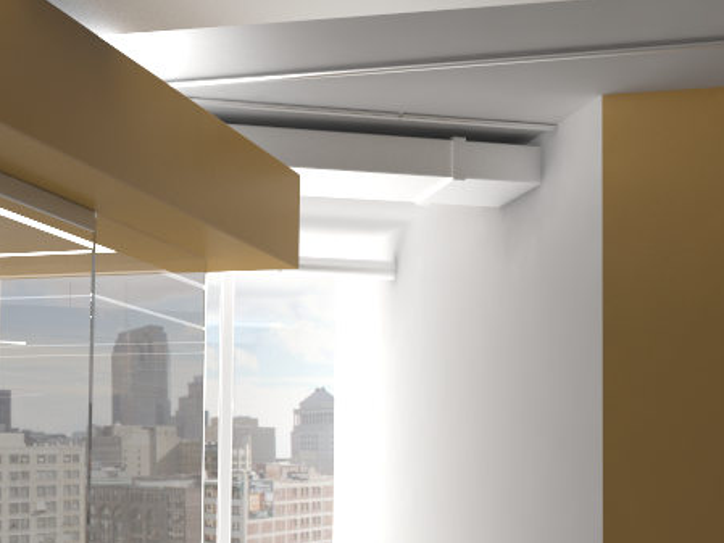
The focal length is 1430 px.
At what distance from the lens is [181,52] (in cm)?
944

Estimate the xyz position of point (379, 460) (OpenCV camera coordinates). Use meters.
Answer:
(0.20, 2.09, 15.75)

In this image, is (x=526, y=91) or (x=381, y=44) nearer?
(x=381, y=44)

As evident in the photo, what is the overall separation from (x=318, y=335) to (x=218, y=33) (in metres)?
9.13

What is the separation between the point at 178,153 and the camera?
840cm

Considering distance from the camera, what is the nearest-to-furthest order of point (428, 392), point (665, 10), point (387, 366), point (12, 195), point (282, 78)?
point (12, 195) < point (665, 10) < point (282, 78) < point (428, 392) < point (387, 366)

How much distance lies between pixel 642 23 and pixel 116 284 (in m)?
3.54

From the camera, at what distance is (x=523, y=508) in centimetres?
1139

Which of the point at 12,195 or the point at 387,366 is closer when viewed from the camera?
the point at 12,195

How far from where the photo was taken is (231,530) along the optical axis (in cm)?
1725

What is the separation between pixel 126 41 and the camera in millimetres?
9220

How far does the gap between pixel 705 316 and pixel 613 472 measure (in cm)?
125

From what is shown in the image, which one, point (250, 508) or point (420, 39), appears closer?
point (420, 39)

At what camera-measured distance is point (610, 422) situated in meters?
9.97

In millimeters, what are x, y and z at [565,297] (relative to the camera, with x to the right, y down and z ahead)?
(1526, 198, 10789)

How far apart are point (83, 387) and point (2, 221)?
123 cm

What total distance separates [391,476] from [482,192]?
4.56 metres

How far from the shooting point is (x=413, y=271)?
14810 millimetres

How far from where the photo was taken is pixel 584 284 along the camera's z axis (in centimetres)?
1045

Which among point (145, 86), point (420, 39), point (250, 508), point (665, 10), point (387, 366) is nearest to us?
point (145, 86)

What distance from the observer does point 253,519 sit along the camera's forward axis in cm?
1734

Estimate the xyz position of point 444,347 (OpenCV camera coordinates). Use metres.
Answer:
(0.79, 0.73, 13.66)

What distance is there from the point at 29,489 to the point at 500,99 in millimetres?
4693
